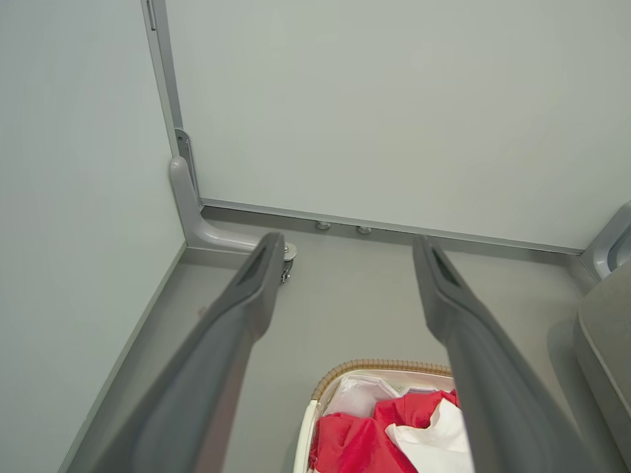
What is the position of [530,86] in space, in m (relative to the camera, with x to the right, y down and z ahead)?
(0.363, -0.254, 0.497)

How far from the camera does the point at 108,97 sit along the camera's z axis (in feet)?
1.14

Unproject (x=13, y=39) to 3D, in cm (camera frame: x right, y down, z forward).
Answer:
(-22.3, -14.5, 23.2)

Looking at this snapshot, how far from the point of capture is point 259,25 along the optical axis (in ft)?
1.56

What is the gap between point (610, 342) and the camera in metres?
0.46

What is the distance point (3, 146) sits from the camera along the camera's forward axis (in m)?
0.24

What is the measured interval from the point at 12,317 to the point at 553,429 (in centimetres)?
37.3

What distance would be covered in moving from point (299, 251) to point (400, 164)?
29.7 centimetres

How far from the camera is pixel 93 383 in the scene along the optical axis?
0.40 metres

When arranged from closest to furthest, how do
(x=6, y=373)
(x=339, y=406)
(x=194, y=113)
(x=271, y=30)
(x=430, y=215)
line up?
(x=6, y=373)
(x=339, y=406)
(x=271, y=30)
(x=194, y=113)
(x=430, y=215)

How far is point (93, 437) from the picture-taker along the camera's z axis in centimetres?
45.0

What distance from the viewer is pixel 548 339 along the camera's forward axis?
0.62 m

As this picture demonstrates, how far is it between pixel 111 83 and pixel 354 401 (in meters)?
0.47

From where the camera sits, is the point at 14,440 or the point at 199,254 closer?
the point at 14,440

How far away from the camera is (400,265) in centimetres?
73.8

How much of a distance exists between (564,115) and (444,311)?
65.0cm

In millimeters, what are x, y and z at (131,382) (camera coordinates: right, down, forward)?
(-282, 224, 511)

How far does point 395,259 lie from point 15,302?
0.65 metres

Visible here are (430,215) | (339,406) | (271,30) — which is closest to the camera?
(339,406)

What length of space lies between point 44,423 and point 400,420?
384 mm

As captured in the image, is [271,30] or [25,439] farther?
[271,30]

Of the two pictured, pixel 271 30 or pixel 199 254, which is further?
pixel 199 254

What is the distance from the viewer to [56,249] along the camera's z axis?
1.031 ft
